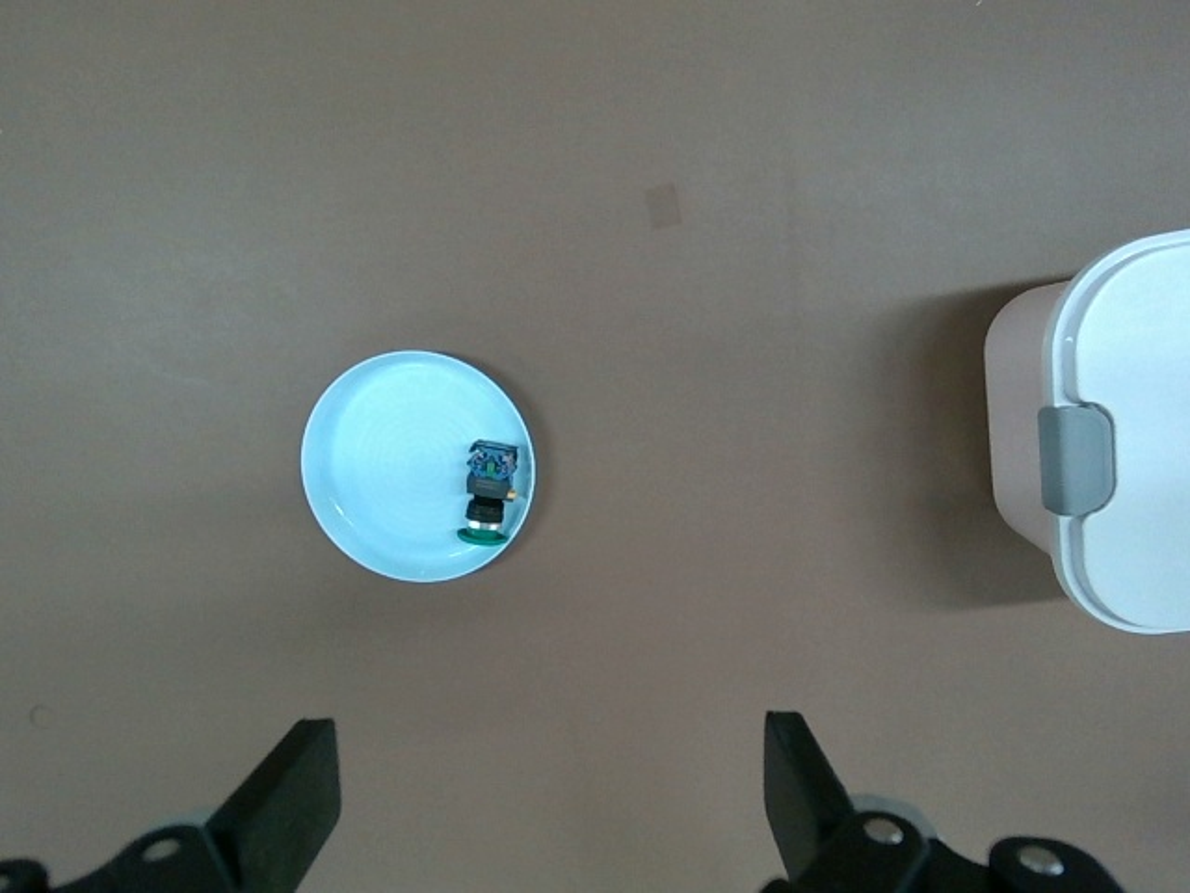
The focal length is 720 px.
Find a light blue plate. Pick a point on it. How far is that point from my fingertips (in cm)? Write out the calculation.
Where the fingertips would meet: pixel (555, 727), depth ≈ 16.4 cm
Light blue plate: pixel (395, 428), depth ≈ 57.5 cm
Ahead = object depth − fingertip depth = 57.5 − 16.4 = 41.1 cm
Right of the fingertips ≈ -15.4 cm
Down from the fingertips ≈ -8.3 cm
Distance = √(ahead² + right² + down²) = √(41.1² + (-15.4)² + (-8.3)²) = 44.7 cm
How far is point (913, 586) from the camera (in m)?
0.585
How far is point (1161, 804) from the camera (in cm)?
61.1
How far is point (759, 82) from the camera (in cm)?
52.4
